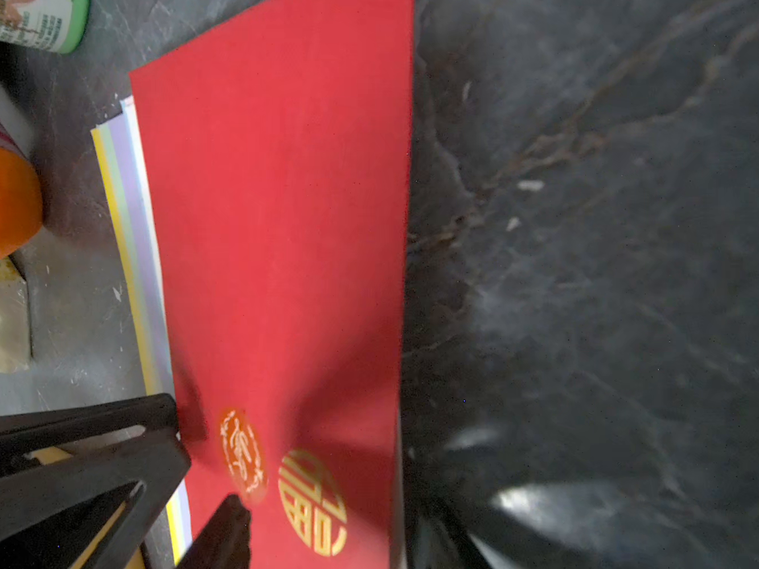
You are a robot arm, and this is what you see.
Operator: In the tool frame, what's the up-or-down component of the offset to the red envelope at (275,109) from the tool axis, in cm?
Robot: Up by 8.3 cm.
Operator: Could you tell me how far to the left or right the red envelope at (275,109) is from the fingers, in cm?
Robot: Left by 1.8 cm.
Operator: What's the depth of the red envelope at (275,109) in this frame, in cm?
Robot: 10.0 cm.
